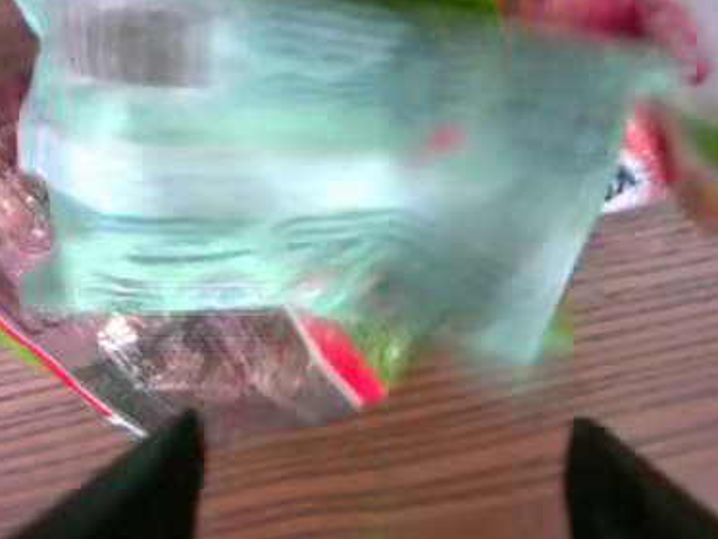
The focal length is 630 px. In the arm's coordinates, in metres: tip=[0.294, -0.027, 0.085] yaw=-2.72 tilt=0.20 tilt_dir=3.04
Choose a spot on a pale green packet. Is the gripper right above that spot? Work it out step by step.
Pale green packet: at (333, 162)
Going straight down, the gripper lands at: (349, 289)
Offset right in the picture ≈ -0.003 m
Offset up in the picture ≈ 0.029 m
Picture right, in the arm's axes = (cos(yaw), sin(yaw)) = (cos(-2.72), sin(-2.72)) = (-0.912, -0.409)
Picture up, in the arm's axes = (-sin(yaw), cos(yaw)) = (0.409, -0.912)
Move = offset right × picture right + offset up × picture up = -0.003 × (-0.912, -0.409) + 0.029 × (0.409, -0.912) = (0.015, -0.025) m
Goal = tip + move = (0.294, -0.027) + (0.015, -0.025) = (0.309, -0.052) m
Length of the move = √(0.015² + (-0.025)²) = 0.029 m
Lined up (within 0.02 m)? 0.029 ≥ 0.02, so no
